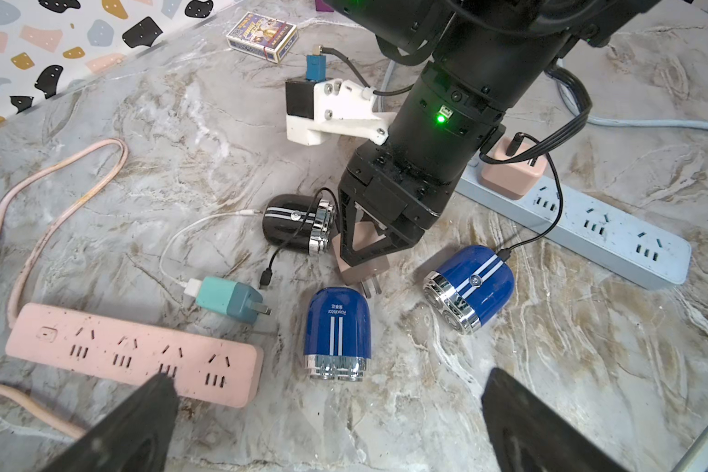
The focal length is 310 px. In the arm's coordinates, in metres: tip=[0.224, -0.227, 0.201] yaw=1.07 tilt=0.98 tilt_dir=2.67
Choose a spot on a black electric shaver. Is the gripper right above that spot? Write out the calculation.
Black electric shaver: at (299, 221)
Going straight down, the gripper lands at: (338, 391)
Gap right in the image ≈ -0.035 m
Gap up in the image ≈ 0.133 m
Image right, in the arm's axes = (cos(yaw), sin(yaw)) = (cos(1.07), sin(1.07)) = (0.480, 0.877)
Image up, in the arm's axes = (-sin(yaw), cos(yaw)) = (-0.877, 0.480)
Move = gap right × image right + gap up × image up = -0.035 × (0.480, 0.877) + 0.133 × (-0.877, 0.480) = (-0.133, 0.033) m
Target = tip + move = (0.224, -0.227) + (-0.133, 0.033) = (0.091, -0.194) m
Length of the move = √((-0.133)² + 0.033²) = 0.137 m
Lined up (within 0.02 m)? 0.137 ≥ 0.02, so no
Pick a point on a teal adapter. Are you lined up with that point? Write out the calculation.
Teal adapter: at (227, 300)
Going straight down, the gripper lands at: (338, 391)
Gap right in the image ≈ -0.092 m
Gap up in the image ≈ 0.062 m
Image right, in the arm's axes = (cos(yaw), sin(yaw)) = (cos(1.07), sin(1.07)) = (0.480, 0.877)
Image up, in the arm's axes = (-sin(yaw), cos(yaw)) = (-0.877, 0.480)
Move = gap right × image right + gap up × image up = -0.092 × (0.480, 0.877) + 0.062 × (-0.877, 0.480) = (-0.099, -0.051) m
Target = tip + move = (0.224, -0.227) + (-0.099, -0.051) = (0.125, -0.278) m
Length of the move = √((-0.099)² + (-0.051)²) = 0.111 m
Lined up (within 0.02 m)? 0.111 ≥ 0.02, so no
